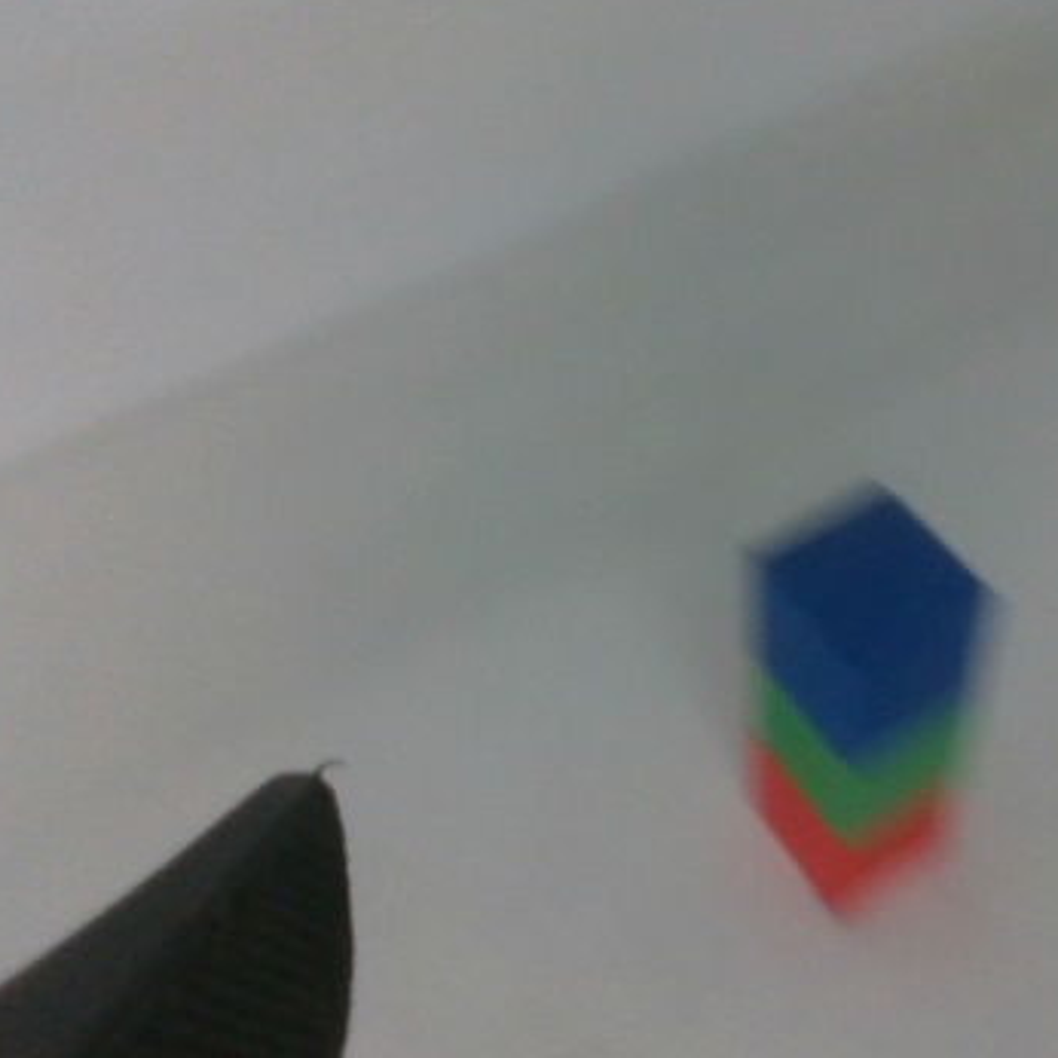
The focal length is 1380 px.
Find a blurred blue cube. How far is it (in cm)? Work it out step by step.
Position in the image: (869, 613)
Opposite edges: (813, 520), (925, 717)
Apparent span = sqrt((925 - 813)^2 + (717 - 520)^2) = 227 px
Real span: about 6.7 cm
Depth = focal length * real span / apparent span = 1380 * 6.7 / 227 = 40.7 cm
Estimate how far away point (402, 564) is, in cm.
60.5
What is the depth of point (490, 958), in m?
0.486
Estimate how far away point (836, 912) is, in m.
0.491
